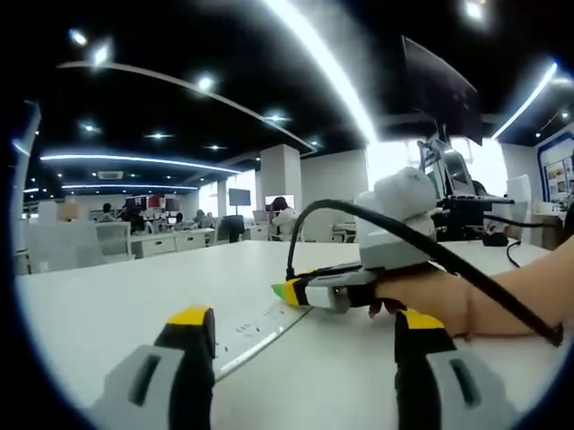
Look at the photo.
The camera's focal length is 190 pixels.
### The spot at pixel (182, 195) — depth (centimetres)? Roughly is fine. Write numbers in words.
five hundred eighty-six centimetres

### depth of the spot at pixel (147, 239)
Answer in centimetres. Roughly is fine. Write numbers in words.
one hundred forty-four centimetres

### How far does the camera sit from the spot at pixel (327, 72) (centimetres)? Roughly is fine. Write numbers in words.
one hundred eighty centimetres

